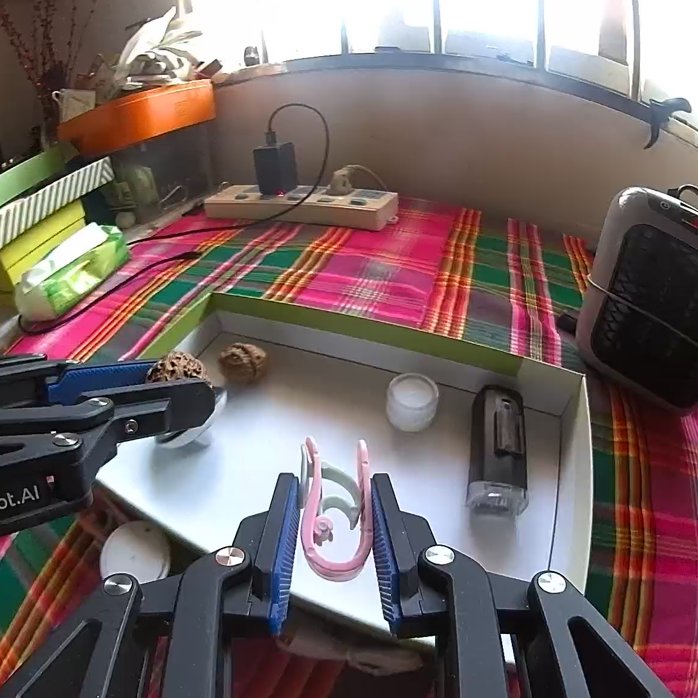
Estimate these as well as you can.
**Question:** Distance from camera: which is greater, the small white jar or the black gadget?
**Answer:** The small white jar

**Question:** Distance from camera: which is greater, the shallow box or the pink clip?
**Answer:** The shallow box

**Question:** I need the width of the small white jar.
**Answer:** Roughly 2.7 cm

